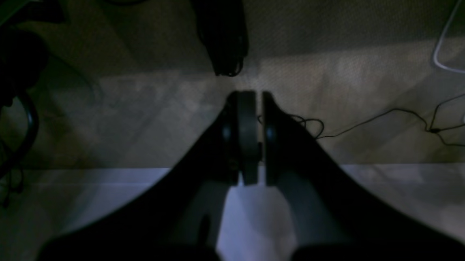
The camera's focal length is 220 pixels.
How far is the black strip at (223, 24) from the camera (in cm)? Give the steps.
Physical size ≈ 12.5 cm
Edge pixels: (197, 29), (245, 21)
Size in the image = sqrt((245 - 197)^2 + (29 - 21)^2) = 49 px
Distance = focal length * physical size / size in the image = 220 * 12.5 / 49 = 56.1 cm
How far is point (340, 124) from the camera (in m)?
0.898
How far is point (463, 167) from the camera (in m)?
1.061
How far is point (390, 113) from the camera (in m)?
0.841
